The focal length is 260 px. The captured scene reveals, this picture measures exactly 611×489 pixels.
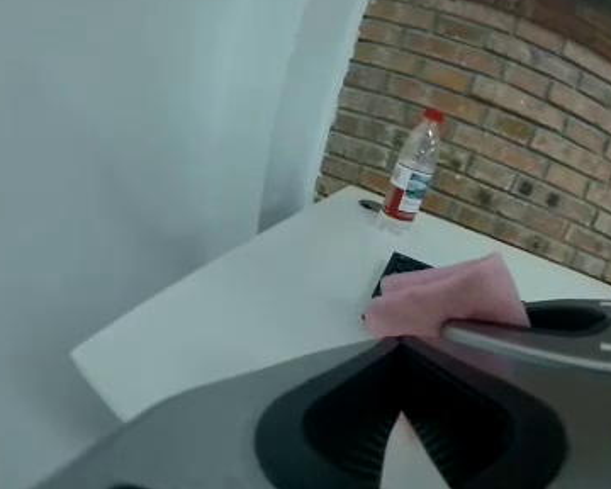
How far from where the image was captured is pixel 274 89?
17.36 inches

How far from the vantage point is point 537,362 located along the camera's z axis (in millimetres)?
75

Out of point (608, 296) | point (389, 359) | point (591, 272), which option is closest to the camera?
point (389, 359)

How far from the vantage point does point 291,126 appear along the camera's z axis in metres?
0.52

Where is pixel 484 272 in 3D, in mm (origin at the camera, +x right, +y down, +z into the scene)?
(94, 18, 115)

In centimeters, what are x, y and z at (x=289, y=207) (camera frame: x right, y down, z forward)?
(-4.2, -9.1, 65.5)

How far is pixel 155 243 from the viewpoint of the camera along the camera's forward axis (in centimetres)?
43.9

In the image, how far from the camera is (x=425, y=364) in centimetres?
8.3

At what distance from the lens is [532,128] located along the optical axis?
377 mm

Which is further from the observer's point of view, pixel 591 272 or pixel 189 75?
pixel 591 272

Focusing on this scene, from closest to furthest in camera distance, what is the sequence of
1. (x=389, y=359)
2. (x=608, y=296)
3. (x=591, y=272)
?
(x=389, y=359) → (x=608, y=296) → (x=591, y=272)

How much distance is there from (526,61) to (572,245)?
1.556 feet

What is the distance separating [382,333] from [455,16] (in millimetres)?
662

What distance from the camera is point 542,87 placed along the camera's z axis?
332 millimetres

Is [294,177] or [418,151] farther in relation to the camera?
[294,177]

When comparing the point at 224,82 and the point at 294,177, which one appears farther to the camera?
the point at 294,177

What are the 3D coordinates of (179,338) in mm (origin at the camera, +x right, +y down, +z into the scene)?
(-104, 75, 209)

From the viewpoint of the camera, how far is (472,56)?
0.39m

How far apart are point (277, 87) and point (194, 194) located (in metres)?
0.24

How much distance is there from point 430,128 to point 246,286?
34.1cm

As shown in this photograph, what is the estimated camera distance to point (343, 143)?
24.13 inches

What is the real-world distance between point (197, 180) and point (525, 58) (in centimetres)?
72.2

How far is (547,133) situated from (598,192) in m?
0.21
